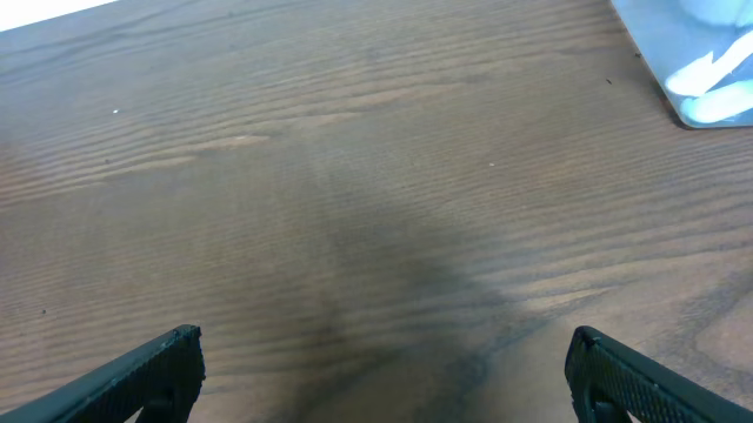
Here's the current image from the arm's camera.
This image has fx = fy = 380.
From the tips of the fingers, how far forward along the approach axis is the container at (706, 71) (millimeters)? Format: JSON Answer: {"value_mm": 190}
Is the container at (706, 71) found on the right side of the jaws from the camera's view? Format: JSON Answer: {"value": true}
